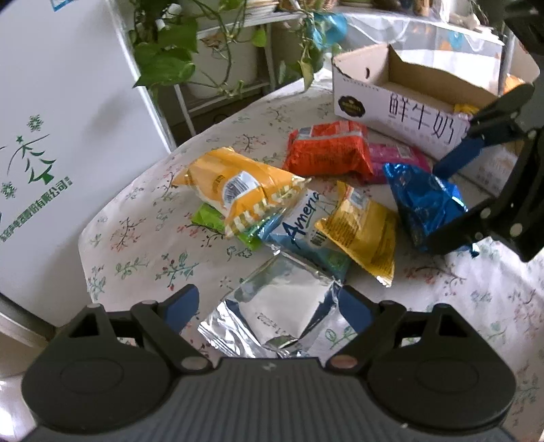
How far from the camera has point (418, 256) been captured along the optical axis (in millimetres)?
182

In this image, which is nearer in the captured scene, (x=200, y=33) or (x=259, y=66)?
(x=200, y=33)

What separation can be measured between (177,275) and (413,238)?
0.196 metres

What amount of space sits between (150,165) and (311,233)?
0.270 metres

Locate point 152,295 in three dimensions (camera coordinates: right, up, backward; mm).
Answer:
(-103, -59, -201)

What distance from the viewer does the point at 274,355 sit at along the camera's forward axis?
5.22 inches

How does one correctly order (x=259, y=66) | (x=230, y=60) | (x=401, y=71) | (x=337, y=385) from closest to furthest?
(x=337, y=385), (x=230, y=60), (x=401, y=71), (x=259, y=66)

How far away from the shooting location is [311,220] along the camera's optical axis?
197 millimetres

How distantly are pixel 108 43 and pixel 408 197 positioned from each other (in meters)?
0.347

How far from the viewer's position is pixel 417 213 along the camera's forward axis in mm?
155

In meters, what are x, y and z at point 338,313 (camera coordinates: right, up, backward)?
(0.049, -0.060, -0.167)

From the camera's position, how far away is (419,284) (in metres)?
0.168

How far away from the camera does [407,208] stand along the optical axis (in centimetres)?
16.5

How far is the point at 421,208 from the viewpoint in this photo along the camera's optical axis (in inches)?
6.06

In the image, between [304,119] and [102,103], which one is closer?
[102,103]

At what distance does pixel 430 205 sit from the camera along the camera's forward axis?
151mm

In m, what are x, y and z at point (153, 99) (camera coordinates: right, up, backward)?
(-0.198, 0.220, -0.358)

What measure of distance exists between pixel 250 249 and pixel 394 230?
119 mm

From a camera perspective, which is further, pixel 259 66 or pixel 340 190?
pixel 259 66

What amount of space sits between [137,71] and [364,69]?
0.326 metres

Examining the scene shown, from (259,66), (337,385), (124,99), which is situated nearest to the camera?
(337,385)

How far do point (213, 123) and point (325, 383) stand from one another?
856 millimetres

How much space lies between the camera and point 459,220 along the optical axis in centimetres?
11.2
